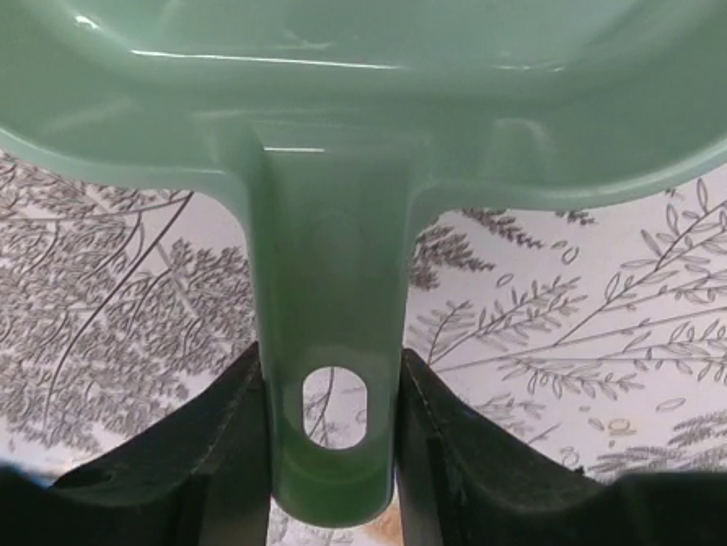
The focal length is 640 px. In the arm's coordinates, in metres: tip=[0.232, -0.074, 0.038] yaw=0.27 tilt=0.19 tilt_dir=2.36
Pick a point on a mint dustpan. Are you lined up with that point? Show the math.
Mint dustpan: at (344, 61)
Going straight down, the gripper lands at: (335, 360)
Error right in the picture ~ 0.000 m
Error up in the picture ~ 0.062 m
Picture right, in the arm's axes = (cos(yaw), sin(yaw)) = (cos(0.27), sin(0.27)) = (0.964, 0.267)
Picture up, in the arm's axes = (-sin(yaw), cos(yaw)) = (-0.267, 0.964)
Move = error right * picture right + error up * picture up = 0.000 * (0.964, 0.267) + 0.062 * (-0.267, 0.964) = (-0.017, 0.060) m
New position = tip + move = (0.232, -0.074) + (-0.017, 0.060) = (0.215, -0.014) m
Length of the move = sqrt((-0.017)**2 + 0.060**2) = 0.062 m
Lined up (within 0.02 m)? 0.062 >= 0.02, so no
